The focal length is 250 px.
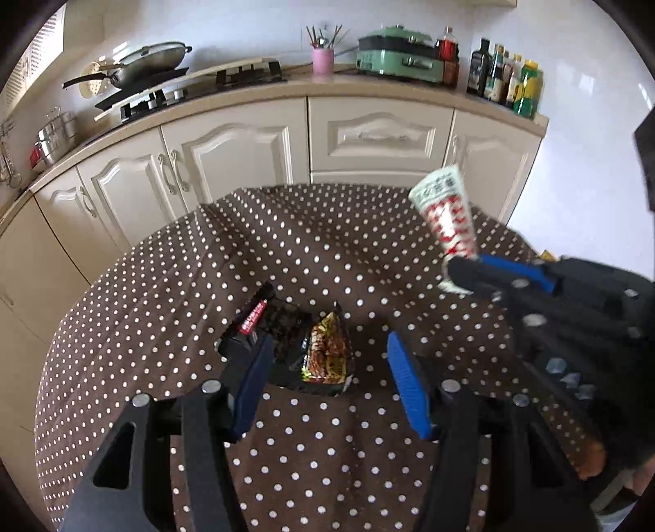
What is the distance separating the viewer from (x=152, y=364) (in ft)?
0.439

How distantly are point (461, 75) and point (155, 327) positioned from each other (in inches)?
46.77

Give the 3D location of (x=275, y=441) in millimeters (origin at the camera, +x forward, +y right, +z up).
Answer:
(111, -29, -90)

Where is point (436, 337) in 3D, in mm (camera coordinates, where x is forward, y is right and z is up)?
(145, 67, -40)

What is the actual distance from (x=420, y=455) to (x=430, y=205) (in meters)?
0.145

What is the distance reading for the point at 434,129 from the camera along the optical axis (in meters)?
0.583

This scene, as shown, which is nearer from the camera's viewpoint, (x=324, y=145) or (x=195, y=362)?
(x=195, y=362)

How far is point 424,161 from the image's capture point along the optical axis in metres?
0.662

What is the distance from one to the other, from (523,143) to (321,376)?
96.0 centimetres

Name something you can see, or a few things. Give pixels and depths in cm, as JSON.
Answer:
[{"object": "round worktop", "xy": [163, 286], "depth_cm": 17.8}]

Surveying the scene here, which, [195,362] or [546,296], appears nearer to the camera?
[546,296]

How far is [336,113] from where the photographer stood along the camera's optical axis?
0.542m

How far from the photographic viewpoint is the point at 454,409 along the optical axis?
0.203ft

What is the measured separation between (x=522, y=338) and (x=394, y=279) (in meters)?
0.117

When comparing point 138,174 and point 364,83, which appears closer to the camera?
point 364,83

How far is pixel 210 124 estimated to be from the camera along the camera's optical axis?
20.23 inches

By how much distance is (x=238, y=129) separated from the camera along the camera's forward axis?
543 mm

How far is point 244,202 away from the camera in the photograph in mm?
244
